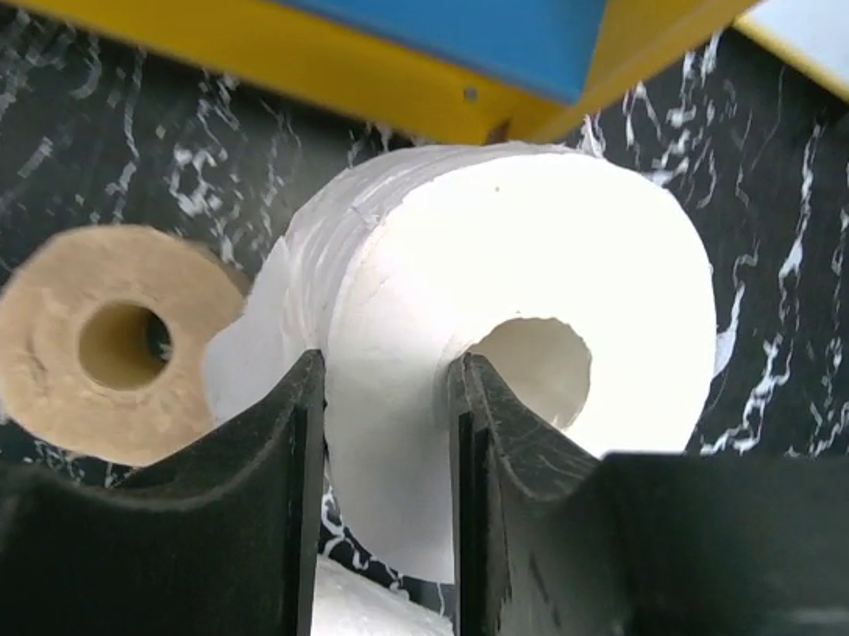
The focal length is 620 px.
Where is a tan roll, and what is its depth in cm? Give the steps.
Location: (77, 374)
Edge pixels: (79, 453), (136, 226)
Size in pixels = sqrt((136 - 79)**2 + (453 - 226)**2) = 234 px
True size ~ 10.4 cm
Distance from the camera = focal length * true size / size in pixels = 620 * 10.4 / 234 = 27.6 cm
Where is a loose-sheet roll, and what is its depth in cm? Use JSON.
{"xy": [545, 261], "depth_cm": 14.9}
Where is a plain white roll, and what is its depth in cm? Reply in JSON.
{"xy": [361, 622], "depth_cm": 32.2}
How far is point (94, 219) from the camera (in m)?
0.369
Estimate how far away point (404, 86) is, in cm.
39.0
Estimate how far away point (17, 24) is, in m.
0.362
